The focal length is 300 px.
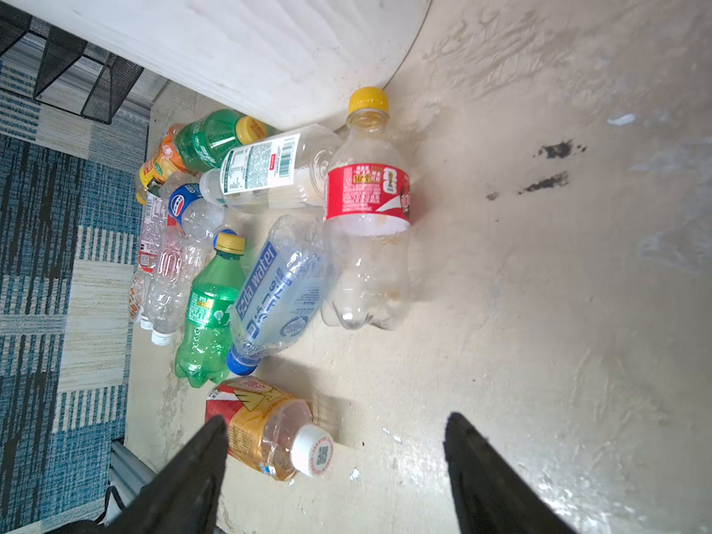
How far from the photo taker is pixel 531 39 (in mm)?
192

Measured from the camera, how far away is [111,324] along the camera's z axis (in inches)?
24.92

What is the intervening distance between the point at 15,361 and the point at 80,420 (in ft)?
0.525

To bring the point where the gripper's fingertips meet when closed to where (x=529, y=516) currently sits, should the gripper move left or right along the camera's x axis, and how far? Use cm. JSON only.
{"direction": "right", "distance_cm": 4.1}

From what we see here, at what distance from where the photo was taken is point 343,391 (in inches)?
9.98

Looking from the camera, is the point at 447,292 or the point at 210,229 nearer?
the point at 447,292

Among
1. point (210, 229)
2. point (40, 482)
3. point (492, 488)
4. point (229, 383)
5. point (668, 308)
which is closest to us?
point (492, 488)

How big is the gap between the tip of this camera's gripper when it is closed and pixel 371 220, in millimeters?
123

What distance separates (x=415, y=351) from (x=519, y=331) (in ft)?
0.221

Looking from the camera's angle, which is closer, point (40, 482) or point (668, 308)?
point (668, 308)

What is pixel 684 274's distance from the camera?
145mm

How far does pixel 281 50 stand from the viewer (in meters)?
0.193

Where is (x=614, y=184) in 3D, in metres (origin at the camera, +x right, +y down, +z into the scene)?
(0.130, -0.039, 0.162)

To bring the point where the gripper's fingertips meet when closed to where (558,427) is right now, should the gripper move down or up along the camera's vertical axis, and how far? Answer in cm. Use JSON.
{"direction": "down", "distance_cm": 2.9}

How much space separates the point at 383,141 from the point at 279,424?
0.211 m

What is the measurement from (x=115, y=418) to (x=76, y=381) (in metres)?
0.112

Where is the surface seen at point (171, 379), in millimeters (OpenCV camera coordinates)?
(-297, 168, 462)

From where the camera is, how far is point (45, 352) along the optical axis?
54.4cm

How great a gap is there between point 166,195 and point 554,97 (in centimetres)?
41.7

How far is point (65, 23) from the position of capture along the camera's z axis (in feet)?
0.529

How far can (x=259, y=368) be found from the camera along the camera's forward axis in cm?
32.5

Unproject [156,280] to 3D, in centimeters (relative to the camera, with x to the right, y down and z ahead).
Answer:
(-26.5, 1.7, 38.0)

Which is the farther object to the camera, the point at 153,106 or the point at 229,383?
the point at 153,106

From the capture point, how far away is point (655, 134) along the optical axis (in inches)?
6.11

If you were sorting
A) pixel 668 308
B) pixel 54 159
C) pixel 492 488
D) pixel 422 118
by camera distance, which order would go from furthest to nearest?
pixel 54 159, pixel 422 118, pixel 668 308, pixel 492 488

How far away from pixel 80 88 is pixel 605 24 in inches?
33.02

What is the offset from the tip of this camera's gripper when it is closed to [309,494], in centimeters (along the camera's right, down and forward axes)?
(-3.4, 13.8, 17.0)
